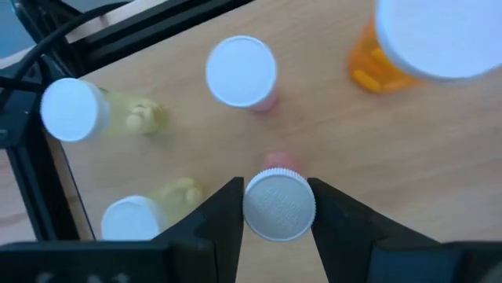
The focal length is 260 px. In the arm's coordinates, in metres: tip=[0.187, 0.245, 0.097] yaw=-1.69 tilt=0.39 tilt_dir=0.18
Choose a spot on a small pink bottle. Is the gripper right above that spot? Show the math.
Small pink bottle: at (278, 203)
Spot straight below the gripper: (276, 188)
Gap right in the picture ≈ 0.001 m
Gap up in the picture ≈ -0.003 m
Picture right, in the arm's axes = (cos(yaw), sin(yaw)) = (cos(-1.69), sin(-1.69)) = (-0.119, -0.993)
Picture up, in the arm's axes = (-sin(yaw), cos(yaw)) = (0.993, -0.119)
Move = gap right × picture right + gap up × picture up = 0.001 × (-0.119, -0.993) + (-0.003) × (0.993, -0.119) = (-0.003, -0.001) m
New position = tip + move = (0.187, 0.245) + (-0.003, -0.001) = (0.184, 0.244) m
Length of the move = √((-0.003)² + (-0.001)²) = 0.003 m
Lined up (within 0.02 m)? 0.003 < 0.02, so yes
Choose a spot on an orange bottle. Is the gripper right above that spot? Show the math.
Orange bottle: at (427, 42)
Spot straight below the gripper: (276, 188)
Gap right in the picture ≈ 0.048 m
Gap up in the picture ≈ 0.050 m
Picture right, in the arm's axes = (cos(yaw), sin(yaw)) = (cos(-1.69), sin(-1.69)) = (-0.119, -0.993)
Picture up, in the arm's axes = (-sin(yaw), cos(yaw)) = (0.993, -0.119)
Move = gap right × picture right + gap up × picture up = 0.048 × (-0.119, -0.993) + 0.050 × (0.993, -0.119) = (0.044, -0.054) m
New position = tip + move = (0.187, 0.245) + (0.044, -0.054) = (0.231, 0.191) m
Length of the move = √(0.044² + (-0.054)²) = 0.070 m
Lined up (within 0.02 m)? 0.070 ≥ 0.02, so no
